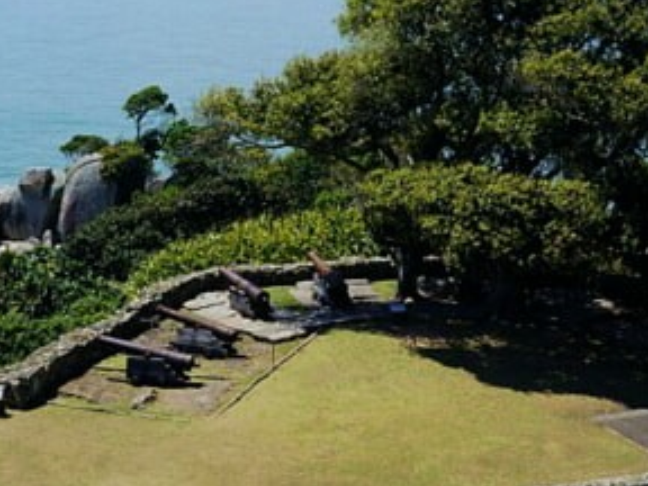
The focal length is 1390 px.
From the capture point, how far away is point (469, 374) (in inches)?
1134

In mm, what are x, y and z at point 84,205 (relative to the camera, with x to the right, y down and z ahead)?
(-11198, -1727, 64766)

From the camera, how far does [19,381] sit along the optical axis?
1039 inches

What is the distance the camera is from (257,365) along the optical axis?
29.1m

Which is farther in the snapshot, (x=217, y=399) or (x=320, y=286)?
(x=320, y=286)

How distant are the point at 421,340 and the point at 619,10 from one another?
875cm

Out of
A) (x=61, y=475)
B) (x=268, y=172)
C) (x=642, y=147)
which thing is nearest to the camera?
(x=61, y=475)

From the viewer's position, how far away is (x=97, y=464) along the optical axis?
23.9 meters

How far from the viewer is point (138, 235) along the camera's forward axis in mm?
50594

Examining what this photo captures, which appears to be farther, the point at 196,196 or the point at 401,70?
the point at 196,196

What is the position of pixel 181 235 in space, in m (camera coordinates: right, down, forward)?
(-5.31, -0.29, 51.50)

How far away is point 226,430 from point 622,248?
33.5 feet

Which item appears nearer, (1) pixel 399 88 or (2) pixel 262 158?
(1) pixel 399 88

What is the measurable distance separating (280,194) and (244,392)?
77.0 feet

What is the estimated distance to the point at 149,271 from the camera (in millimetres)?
41426

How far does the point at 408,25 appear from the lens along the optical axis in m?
33.5

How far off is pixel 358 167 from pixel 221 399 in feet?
35.5

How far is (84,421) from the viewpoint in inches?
1020

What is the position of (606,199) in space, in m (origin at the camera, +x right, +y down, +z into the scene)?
(6.10, -0.94, 30.53)

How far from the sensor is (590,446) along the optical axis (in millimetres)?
25235

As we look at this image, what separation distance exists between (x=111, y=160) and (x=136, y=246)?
15.4 metres

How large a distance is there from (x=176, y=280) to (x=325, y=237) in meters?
7.86

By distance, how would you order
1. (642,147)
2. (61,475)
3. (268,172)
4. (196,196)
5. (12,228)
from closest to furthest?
(61,475) < (642,147) < (268,172) < (196,196) < (12,228)
